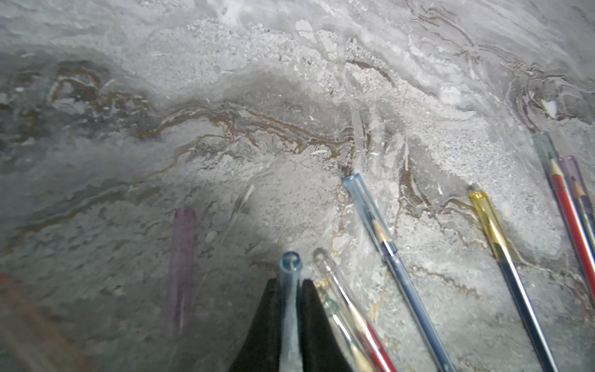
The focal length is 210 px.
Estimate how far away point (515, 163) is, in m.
0.170
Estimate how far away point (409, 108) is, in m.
0.147
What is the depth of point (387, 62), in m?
0.149
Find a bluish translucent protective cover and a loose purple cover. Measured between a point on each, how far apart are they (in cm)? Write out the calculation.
Bluish translucent protective cover: pixel (290, 267), depth: about 10.4 cm
Loose purple cover: pixel (182, 258), depth: about 9.3 cm
Difference across the image: about 4.9 cm
Depth difference = 10.4 - 9.3 = 1.1 cm
Total distance = sqrt(difference across the image^2 + depth difference^2) = sqrt(4.9^2 + 1.1^2) = 5.0 cm
